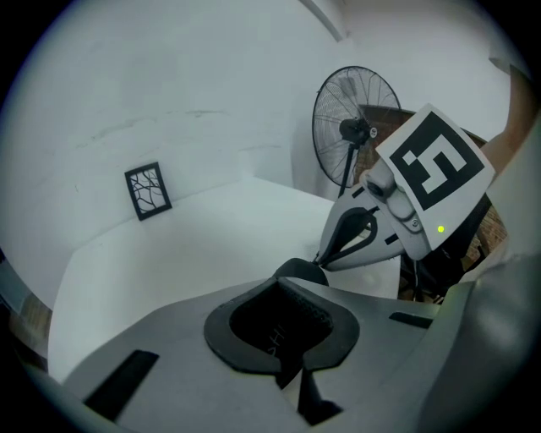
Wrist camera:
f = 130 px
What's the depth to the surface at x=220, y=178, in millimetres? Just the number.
490

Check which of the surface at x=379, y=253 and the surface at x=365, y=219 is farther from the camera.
surface at x=365, y=219

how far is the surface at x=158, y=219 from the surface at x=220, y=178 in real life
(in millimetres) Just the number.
277

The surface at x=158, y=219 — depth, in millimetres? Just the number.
295

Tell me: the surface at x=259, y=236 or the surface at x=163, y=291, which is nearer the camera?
surface at x=163, y=291

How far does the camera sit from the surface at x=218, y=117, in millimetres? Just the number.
383

